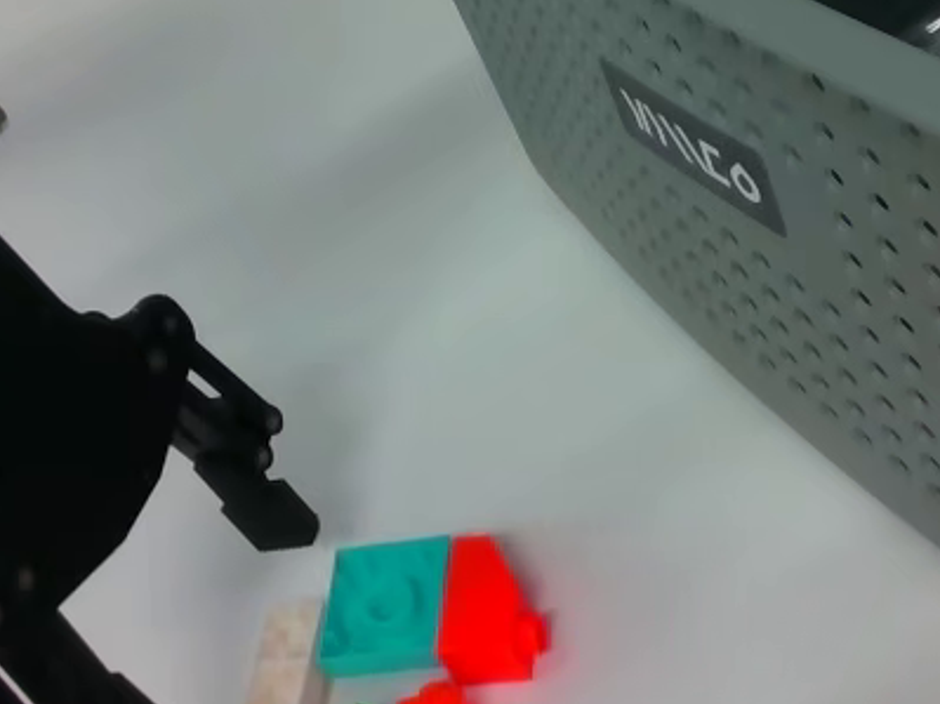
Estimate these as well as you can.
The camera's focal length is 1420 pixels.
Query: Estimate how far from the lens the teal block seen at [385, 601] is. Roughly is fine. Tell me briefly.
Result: In camera coordinates, the teal block seen at [385, 601] has a depth of 14 in.
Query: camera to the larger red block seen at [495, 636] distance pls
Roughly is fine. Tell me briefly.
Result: Measured from the camera, the larger red block seen at [495, 636] is 13 in away.
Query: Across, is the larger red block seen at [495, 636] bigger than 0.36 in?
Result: yep
